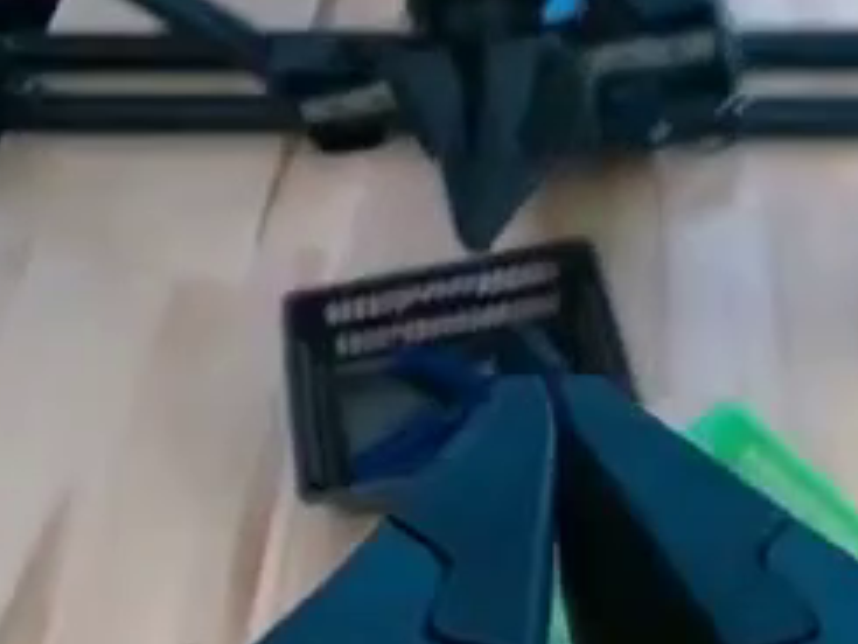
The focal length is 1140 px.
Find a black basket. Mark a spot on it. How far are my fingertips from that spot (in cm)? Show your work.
Where the fingertips would meet: pixel (566, 418), depth ≈ 10.9 cm
Black basket: pixel (509, 313), depth ≈ 60.1 cm
Ahead = object depth - fingertip depth = 60.1 - 10.9 = 49.2 cm
Right of the fingertips ≈ 1.8 cm
Down from the fingertips ≈ 2.8 cm
Distance = √(ahead² + right² + down²) = √(49.2² + 1.8² + 2.8²) = 49.3 cm
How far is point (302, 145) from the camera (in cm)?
72.3
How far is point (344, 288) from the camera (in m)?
0.581
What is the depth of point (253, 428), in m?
0.592
